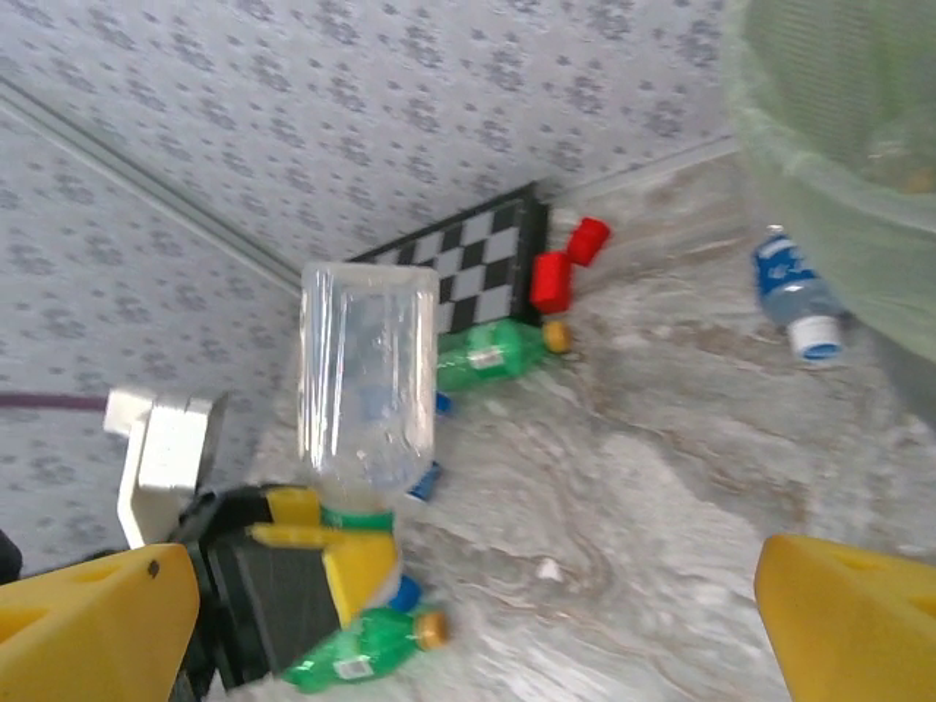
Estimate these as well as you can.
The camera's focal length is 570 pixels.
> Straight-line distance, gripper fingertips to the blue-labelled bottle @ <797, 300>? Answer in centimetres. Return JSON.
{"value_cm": 39.9}
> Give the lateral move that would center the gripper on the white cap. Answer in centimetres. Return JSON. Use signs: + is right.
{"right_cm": 24.0}
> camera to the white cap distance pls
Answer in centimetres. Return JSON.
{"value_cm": 39.5}
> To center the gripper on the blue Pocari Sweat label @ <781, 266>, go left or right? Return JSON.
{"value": "right"}
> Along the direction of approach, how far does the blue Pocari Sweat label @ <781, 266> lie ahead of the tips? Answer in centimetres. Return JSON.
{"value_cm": 33.0}
